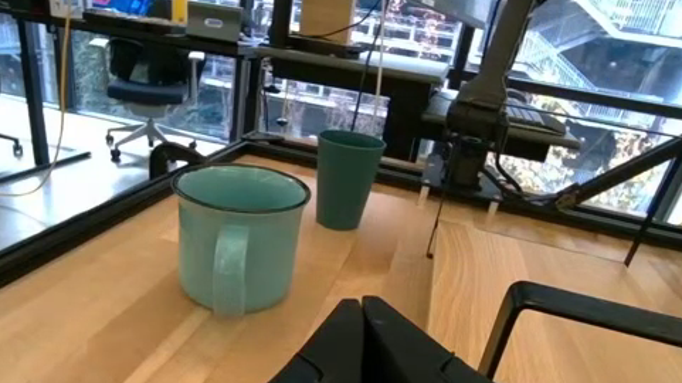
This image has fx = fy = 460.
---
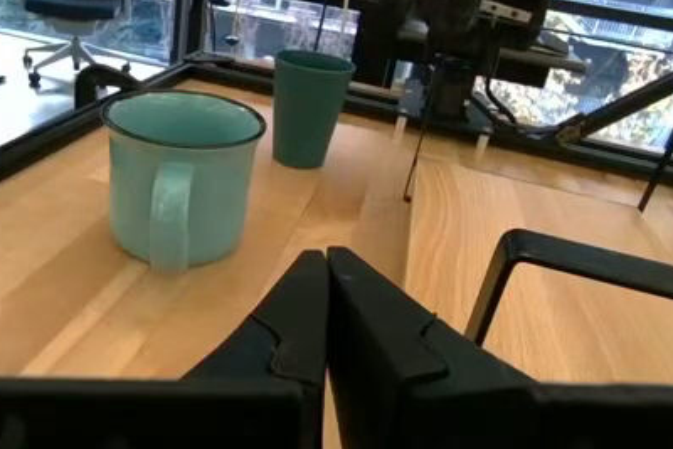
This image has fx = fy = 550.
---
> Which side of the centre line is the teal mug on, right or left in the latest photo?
left
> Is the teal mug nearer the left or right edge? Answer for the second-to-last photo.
left
